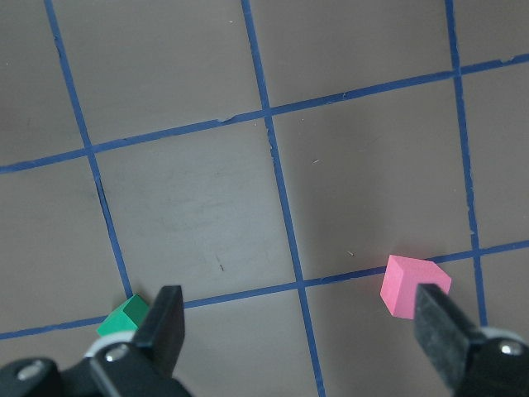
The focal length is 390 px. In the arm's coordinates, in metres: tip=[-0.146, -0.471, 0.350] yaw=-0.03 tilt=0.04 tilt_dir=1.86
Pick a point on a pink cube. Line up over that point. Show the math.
Pink cube: pixel (405, 272)
Spot straight below the gripper: (289, 180)
Error right in the picture ≈ 0.136 m
Error up in the picture ≈ -0.103 m
Picture right, in the arm's axes = (cos(yaw), sin(yaw)) = (cos(-0.03), sin(-0.03)) = (1.000, -0.030)
Picture up, in the arm's axes = (-sin(yaw), cos(yaw)) = (0.030, 1.000)
Move = error right × picture right + error up × picture up = 0.136 × (1.000, -0.030) + (-0.103) × (0.030, 1.000) = (0.133, -0.107) m
Target = tip + move = (-0.146, -0.471) + (0.133, -0.107) = (-0.013, -0.578) m
Distance to move = √(0.133² + (-0.107)²) = 0.171 m
Lined up before the move (within 0.02 m)? 0.171 ≥ 0.02, so no
